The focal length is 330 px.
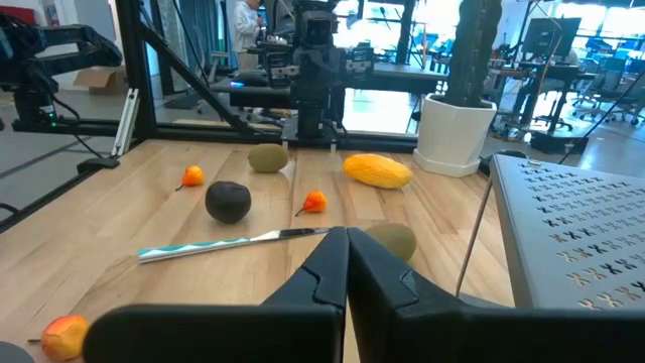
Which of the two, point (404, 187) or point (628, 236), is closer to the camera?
point (628, 236)

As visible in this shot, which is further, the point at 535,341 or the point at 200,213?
the point at 200,213

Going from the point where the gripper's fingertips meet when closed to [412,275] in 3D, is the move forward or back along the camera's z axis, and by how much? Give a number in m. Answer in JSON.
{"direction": "back", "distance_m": 0.039}

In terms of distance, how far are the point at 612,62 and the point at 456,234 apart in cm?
535.8

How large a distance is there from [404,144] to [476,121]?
193 millimetres

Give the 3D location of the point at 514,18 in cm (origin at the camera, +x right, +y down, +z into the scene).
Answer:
(231.9, -196.8, 386.3)

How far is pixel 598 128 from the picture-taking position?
15.041 feet

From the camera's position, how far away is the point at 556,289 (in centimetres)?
12.5

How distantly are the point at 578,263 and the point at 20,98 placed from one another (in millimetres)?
921

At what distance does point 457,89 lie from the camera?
61.7 centimetres

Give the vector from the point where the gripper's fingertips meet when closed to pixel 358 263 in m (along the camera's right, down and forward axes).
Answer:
(-0.001, 0.001, -0.027)

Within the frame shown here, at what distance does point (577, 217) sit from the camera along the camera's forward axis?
0.18 m

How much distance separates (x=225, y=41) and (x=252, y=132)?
373.8 centimetres

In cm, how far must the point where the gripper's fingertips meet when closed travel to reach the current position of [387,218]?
37.9

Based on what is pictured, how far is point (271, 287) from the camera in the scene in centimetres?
33.1

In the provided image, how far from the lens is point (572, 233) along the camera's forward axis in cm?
16.5

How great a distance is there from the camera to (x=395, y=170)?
554mm

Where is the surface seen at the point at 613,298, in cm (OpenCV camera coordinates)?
(11.1, 4.4, 12.3)

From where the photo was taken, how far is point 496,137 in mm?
4200

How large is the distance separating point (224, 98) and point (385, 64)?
2.313ft

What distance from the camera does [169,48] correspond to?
0.65 metres

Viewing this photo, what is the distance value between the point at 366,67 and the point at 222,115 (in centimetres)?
33.9

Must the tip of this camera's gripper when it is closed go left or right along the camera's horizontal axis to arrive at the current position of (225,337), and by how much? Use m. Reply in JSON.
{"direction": "left", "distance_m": 0.021}

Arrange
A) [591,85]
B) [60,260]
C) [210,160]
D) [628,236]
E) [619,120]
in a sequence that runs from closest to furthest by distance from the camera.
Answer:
[628,236] < [60,260] < [210,160] < [591,85] < [619,120]

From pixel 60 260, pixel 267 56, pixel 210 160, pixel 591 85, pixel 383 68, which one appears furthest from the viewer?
pixel 591 85

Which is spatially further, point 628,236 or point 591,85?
point 591,85

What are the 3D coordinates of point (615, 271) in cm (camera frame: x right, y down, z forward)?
(12.6, 3.7, 13.8)
